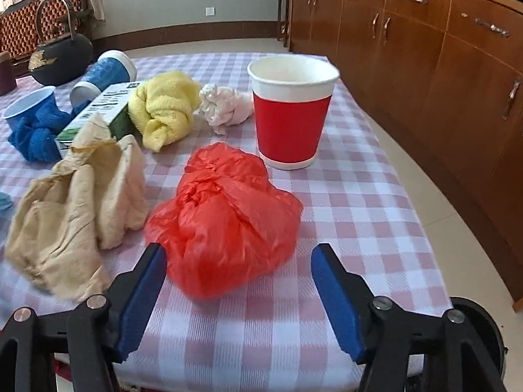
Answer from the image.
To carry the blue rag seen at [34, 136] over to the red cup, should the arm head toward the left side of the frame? no
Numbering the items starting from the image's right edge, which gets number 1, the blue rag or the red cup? the red cup
